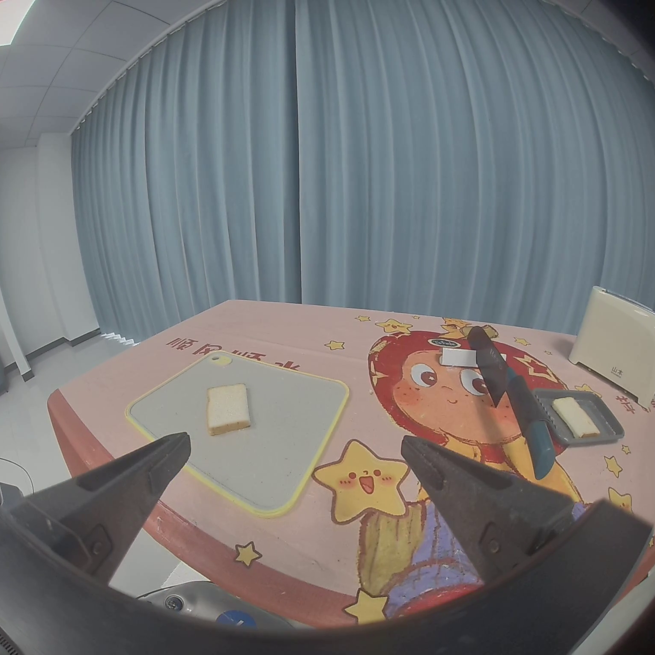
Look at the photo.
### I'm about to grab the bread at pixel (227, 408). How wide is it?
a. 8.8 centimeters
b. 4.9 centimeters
b

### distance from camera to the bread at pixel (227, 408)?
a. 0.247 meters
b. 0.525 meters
a

